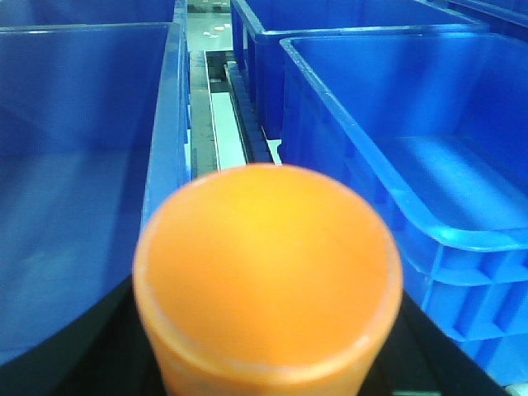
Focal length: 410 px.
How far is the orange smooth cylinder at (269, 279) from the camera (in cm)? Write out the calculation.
True size ≈ 4.9 cm
Opposite edges: (133, 279), (402, 279)
Size in pixels = 402 − 133 = 269 px
Distance = focal length × true size ÷ size in pixels = 410 × 4.9 ÷ 269 = 7.5 cm
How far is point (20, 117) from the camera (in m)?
0.53
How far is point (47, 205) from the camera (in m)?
0.48
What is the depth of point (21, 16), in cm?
77.3
